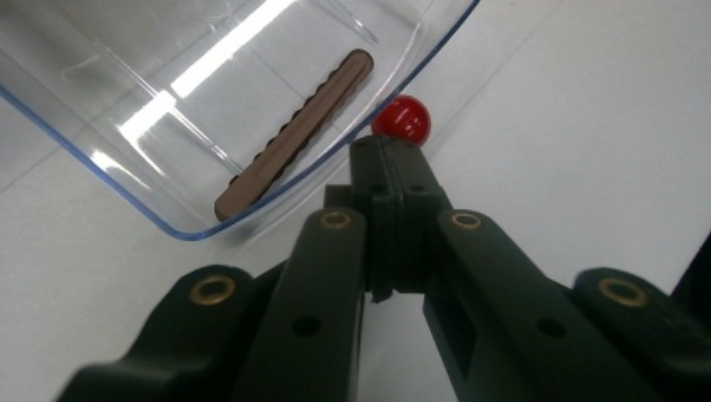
### Checking: how far is the brown wavy-edged strip seen at (294,133) from my camera right now in cm? Number only.
13.0

### How far away does point (562,267) sit from the point where this was shot in cm? Number only.
13.6

### Depth reading at point (663,288) in cm? Number only.
13.9

